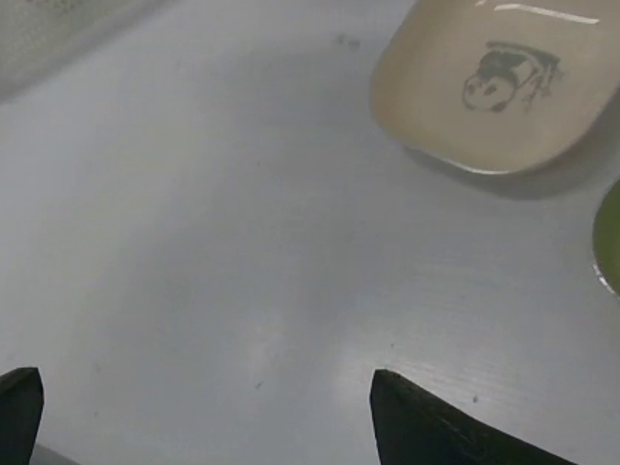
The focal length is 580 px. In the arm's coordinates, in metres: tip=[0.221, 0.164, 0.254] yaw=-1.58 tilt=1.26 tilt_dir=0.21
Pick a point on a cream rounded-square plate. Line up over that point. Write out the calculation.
Cream rounded-square plate: at (502, 64)
Spot straight below the gripper: (447, 451)
Gap right in the picture ≈ 0.063 m
Gap up in the picture ≈ 0.244 m
Picture right, in the arm's axes = (cos(yaw), sin(yaw)) = (cos(-1.58), sin(-1.58)) = (-0.009, -1.000)
Picture up, in the arm's axes = (-sin(yaw), cos(yaw)) = (1.000, -0.009)
Move = gap right × picture right + gap up × picture up = 0.063 × (-0.009, -1.000) + 0.244 × (1.000, -0.009) = (0.243, -0.065) m
Target = tip + move = (0.221, 0.164) + (0.243, -0.065) = (0.464, 0.099) m
Length of the move = √(0.243² + (-0.065)²) = 0.252 m
Lined up to begin with (within 0.02 m)? 0.252 ≥ 0.02, so no
